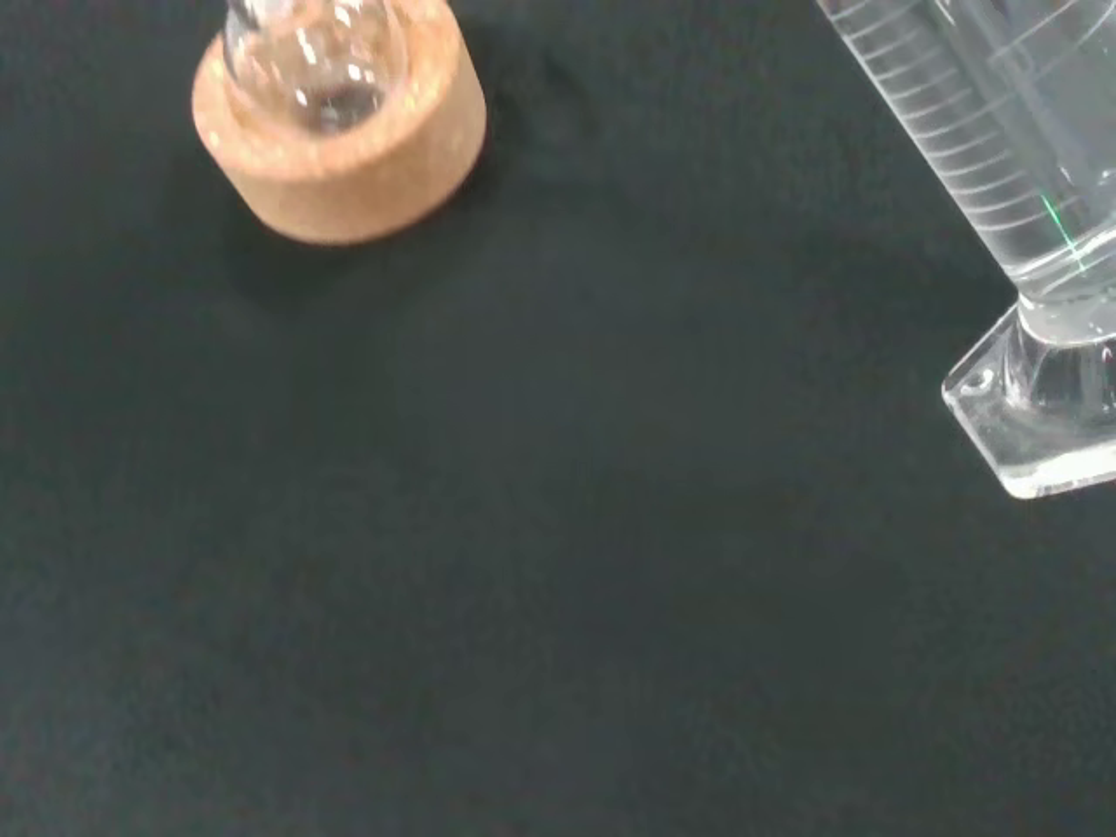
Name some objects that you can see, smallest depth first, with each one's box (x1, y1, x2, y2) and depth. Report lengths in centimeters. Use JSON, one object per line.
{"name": "cork ring stand", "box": [192, 0, 487, 244], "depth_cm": 29.1}
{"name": "round-bottom glass flask", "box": [223, 0, 408, 136], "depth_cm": 29.3}

